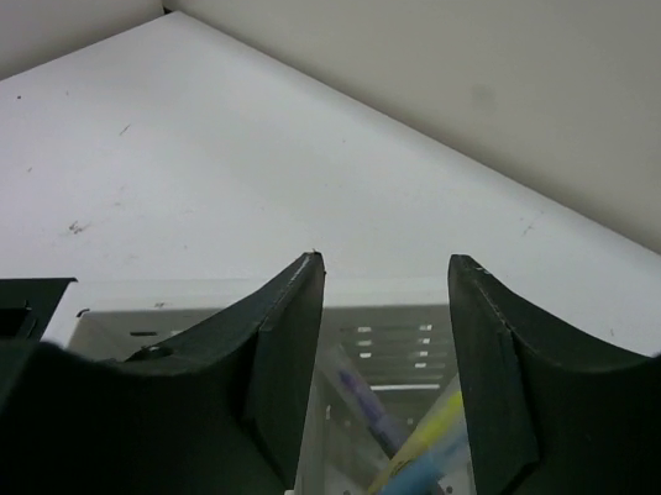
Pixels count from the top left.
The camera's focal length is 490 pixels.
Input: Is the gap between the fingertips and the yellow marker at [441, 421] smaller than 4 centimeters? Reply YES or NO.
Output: NO.
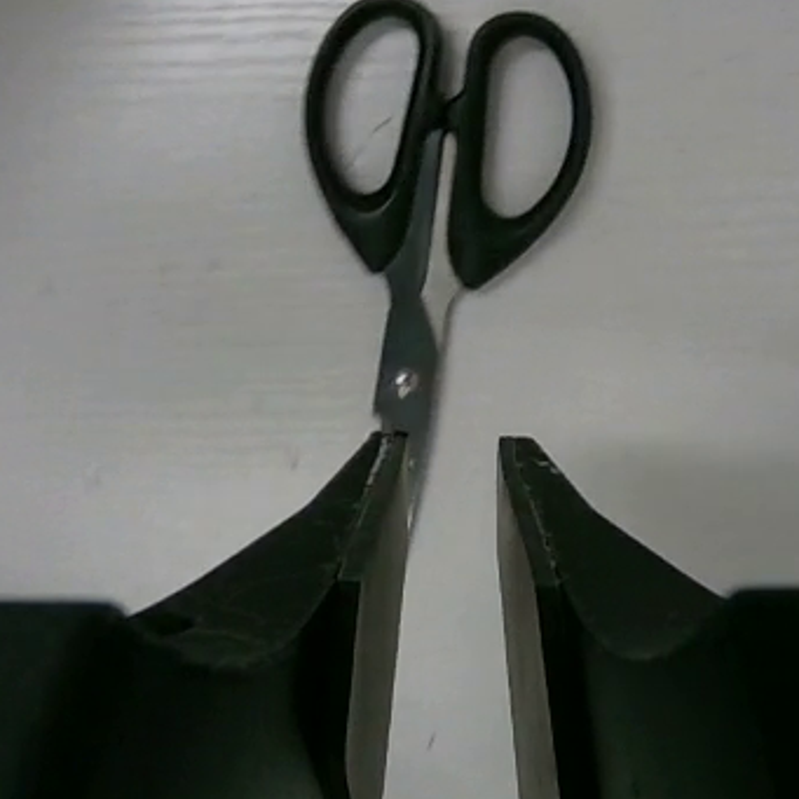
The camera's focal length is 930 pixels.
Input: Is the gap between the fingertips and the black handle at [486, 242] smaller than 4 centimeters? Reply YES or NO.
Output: NO.
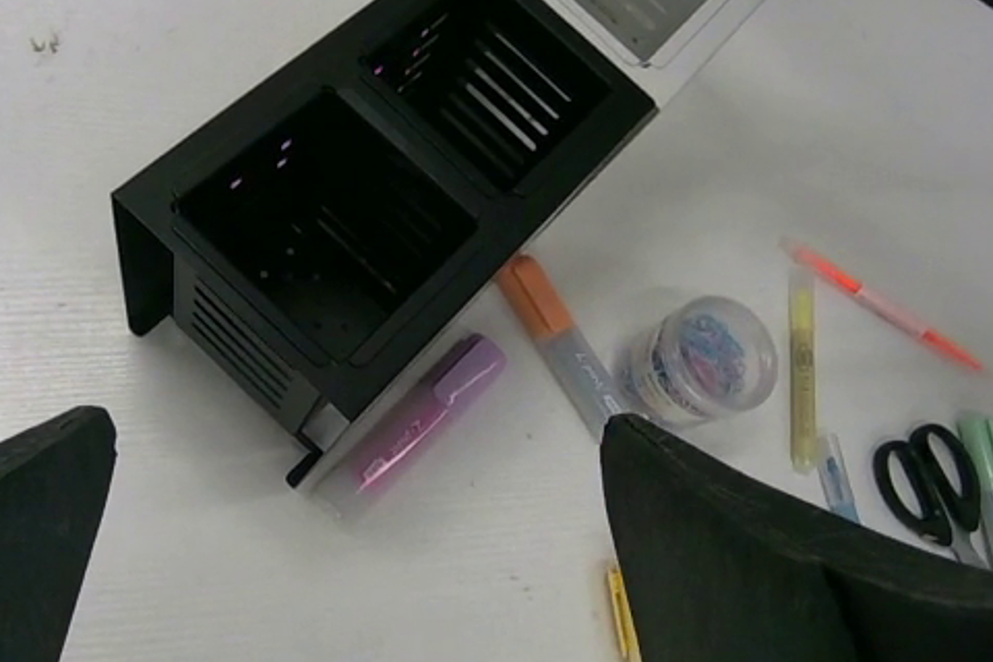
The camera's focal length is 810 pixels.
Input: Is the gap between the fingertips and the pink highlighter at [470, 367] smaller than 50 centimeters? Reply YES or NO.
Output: YES.
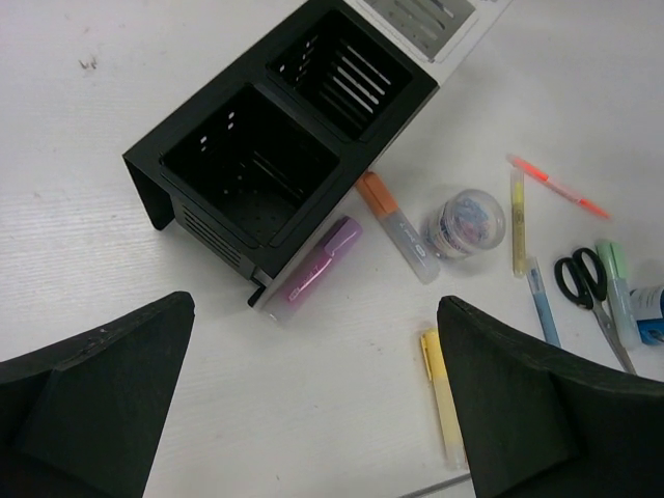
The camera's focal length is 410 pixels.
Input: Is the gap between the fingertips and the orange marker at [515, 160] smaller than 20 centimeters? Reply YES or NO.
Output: NO.
